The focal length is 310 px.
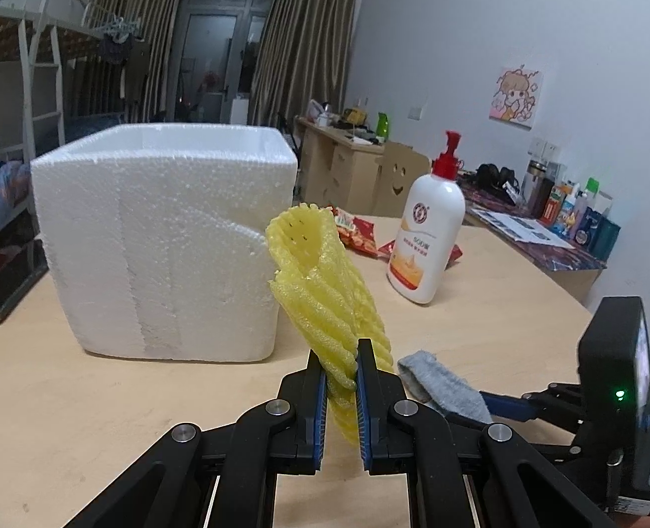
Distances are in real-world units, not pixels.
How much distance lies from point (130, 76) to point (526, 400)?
3.50 metres

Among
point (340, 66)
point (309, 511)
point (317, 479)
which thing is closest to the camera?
point (309, 511)

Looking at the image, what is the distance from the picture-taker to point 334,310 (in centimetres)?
9.9

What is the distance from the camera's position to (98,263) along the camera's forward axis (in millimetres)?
156

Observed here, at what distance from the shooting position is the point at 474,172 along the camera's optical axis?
142.7 cm

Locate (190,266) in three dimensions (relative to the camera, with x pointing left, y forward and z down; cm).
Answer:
(8.2, 17.4, 0.1)

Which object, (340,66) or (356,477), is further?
(340,66)

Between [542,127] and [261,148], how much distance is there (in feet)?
4.32

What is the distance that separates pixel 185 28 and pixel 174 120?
1.15 m

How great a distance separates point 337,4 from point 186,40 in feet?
5.79

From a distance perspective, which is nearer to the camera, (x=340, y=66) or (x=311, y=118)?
(x=311, y=118)

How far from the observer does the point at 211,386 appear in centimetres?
20.4

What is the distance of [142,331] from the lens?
191 mm

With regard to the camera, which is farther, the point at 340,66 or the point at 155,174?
the point at 340,66

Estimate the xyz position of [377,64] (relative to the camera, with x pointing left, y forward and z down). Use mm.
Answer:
(-469, 2421, -1884)

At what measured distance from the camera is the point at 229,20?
8.397ft

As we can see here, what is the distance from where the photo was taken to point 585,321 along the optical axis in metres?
0.38

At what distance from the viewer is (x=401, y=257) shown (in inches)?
13.66

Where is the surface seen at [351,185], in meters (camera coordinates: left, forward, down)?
(-0.147, 1.667, -0.437)

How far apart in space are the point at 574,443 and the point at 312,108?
302.1 centimetres

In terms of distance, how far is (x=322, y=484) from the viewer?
0.15 metres

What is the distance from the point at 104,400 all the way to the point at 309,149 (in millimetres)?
2568

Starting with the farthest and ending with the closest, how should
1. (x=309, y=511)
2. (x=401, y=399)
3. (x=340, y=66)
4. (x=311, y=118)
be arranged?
(x=340, y=66) > (x=311, y=118) > (x=309, y=511) > (x=401, y=399)
